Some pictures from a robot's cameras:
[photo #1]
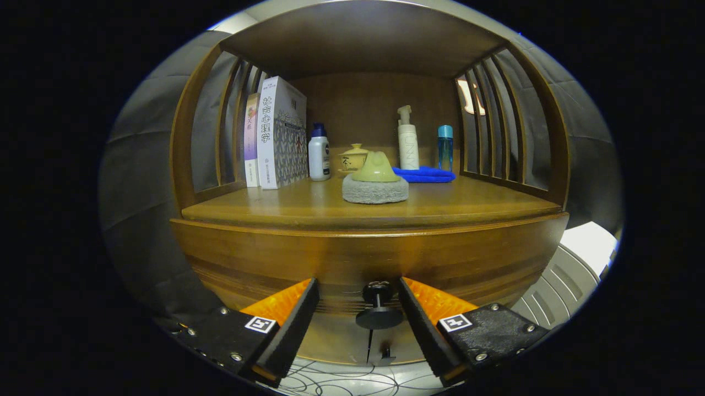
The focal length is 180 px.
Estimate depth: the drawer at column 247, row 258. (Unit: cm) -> approx. 14 cm
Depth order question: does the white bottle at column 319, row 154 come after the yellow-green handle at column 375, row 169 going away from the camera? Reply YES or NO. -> YES
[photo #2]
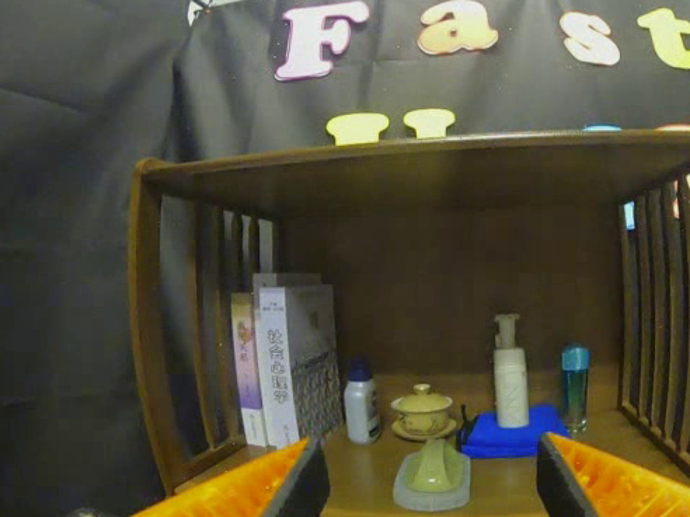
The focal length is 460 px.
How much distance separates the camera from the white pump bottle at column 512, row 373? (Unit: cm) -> approx. 55 cm
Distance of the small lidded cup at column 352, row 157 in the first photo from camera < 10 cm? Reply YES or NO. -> NO
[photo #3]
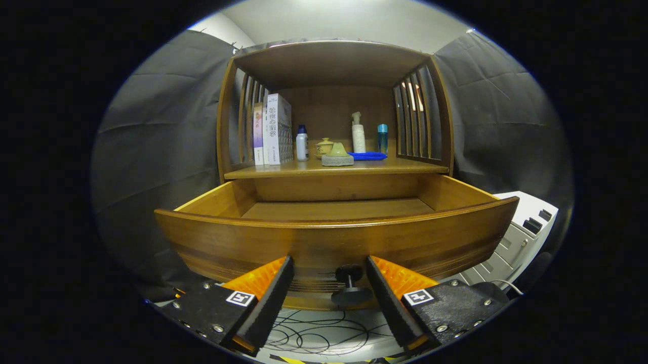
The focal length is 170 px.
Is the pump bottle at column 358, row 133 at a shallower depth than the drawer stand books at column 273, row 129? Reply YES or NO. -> NO
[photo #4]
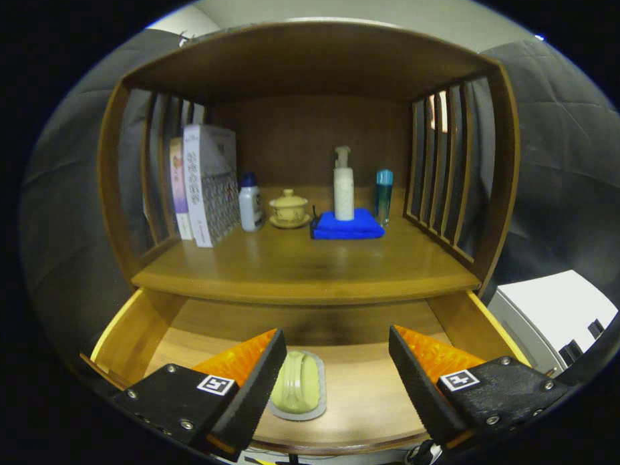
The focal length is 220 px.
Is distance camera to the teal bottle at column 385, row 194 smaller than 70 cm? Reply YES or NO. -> YES
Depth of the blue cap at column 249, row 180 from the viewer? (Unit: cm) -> approx. 41 cm
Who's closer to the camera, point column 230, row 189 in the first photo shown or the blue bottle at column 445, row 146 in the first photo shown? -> point column 230, row 189 in the first photo shown
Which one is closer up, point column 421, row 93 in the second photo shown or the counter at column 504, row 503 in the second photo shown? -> the counter at column 504, row 503 in the second photo shown
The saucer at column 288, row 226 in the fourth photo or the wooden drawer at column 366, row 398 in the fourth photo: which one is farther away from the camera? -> the saucer
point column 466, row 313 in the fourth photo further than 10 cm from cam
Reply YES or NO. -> YES
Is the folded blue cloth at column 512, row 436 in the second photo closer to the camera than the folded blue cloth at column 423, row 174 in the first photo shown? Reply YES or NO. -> NO
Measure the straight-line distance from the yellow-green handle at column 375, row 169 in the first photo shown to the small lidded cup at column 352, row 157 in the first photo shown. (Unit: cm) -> approx. 17 cm
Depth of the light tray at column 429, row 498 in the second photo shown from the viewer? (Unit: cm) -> approx. 37 cm
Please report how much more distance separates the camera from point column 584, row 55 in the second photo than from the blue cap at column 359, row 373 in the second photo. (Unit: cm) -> approx. 52 cm
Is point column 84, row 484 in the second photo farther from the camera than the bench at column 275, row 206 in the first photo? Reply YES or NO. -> YES
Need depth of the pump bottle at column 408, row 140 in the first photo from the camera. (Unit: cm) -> approx. 36 cm
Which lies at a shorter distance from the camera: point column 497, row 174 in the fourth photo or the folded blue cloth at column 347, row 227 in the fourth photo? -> point column 497, row 174 in the fourth photo
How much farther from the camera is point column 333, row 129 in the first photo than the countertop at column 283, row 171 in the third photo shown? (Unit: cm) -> 11 cm
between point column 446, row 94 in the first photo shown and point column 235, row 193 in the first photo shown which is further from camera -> point column 446, row 94 in the first photo shown
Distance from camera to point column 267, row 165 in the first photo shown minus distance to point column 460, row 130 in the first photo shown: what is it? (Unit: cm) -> approx. -13 cm
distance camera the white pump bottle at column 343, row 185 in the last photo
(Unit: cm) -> approx. 44 cm
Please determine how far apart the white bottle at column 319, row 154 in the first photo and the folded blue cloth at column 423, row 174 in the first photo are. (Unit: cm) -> approx. 21 cm
